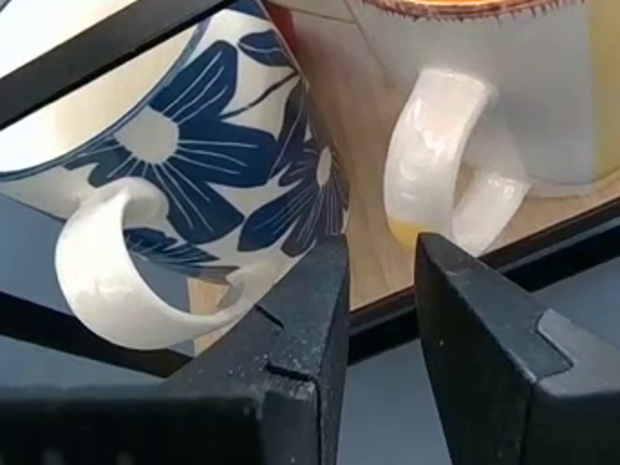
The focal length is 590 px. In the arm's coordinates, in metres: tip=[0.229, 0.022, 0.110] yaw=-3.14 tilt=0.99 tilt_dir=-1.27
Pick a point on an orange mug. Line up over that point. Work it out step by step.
Orange mug: at (541, 8)
Going straight down, the gripper lands at: (523, 406)
Error right in the picture ≈ 0.035 m
Error up in the picture ≈ 0.056 m
Picture right, in the arm's axes = (cos(yaw), sin(yaw)) = (cos(-3.14), sin(-3.14)) = (-1.000, -0.002)
Picture up, in the arm's axes = (-sin(yaw), cos(yaw)) = (0.002, -1.000)
Move = error right × picture right + error up × picture up = 0.035 × (-1.000, -0.002) + 0.056 × (0.002, -1.000) = (-0.035, -0.056) m
New position = tip + move = (0.229, 0.022) + (-0.035, -0.056) = (0.194, -0.034) m
Length of the move = √((-0.035)² + (-0.056)²) = 0.066 m
Lined up to begin with (within 0.02 m)? 0.066 ≥ 0.02, so no
